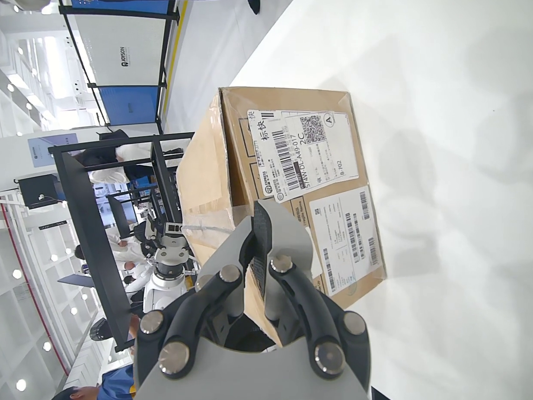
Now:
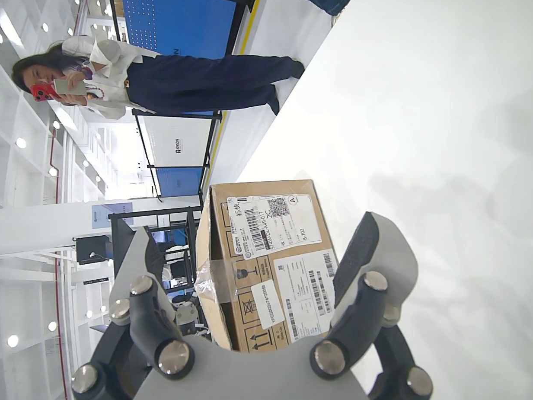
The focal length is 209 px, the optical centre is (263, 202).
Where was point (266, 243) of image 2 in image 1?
[300, 179]
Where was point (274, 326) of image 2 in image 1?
[312, 280]
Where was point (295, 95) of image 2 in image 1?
out of view
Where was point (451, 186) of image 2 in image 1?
out of view
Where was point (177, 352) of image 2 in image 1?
on the gripper
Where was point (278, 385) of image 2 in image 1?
on the gripper
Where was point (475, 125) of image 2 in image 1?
out of view
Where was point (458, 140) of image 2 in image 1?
out of view
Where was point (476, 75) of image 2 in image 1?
out of view
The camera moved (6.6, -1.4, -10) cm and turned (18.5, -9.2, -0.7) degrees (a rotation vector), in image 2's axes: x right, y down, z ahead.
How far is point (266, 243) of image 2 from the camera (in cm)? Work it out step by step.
In image 1: (300, 179)
Lens distortion: small
With the camera's turn undone = (300, 179) rotated by (-18.5, 9.2, 0.7) degrees = (337, 249)
Disparity in x = 337 - 266 = 71 px
Pixels from centre = 337 - 263 = 74 px
Depth = (focal length * move right - pixels from centre * move ahead) / disparity = (209 * 6.6 - 74 * (-10)) / 71 = (1379.4 - (-740)) / 71 = 2119.4 / 71 = 29.9 cm
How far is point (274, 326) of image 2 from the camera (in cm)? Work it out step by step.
In image 1: (312, 280)
Lens distortion: small
With the camera's turn undone = (312, 280) rotated by (-18.5, 9.2, 0.7) degrees = (363, 381)
Disparity in x = 363 - 274 = 89 px
Pixels from centre = 363 - 263 = 100 px
Depth = (focal length * move right - pixels from centre * move ahead) / disparity = (209 * 6.6 - 100 * (-10)) / 89 = (1379.4 - (-1000)) / 89 = 2379.4 / 89 = 26.7 cm
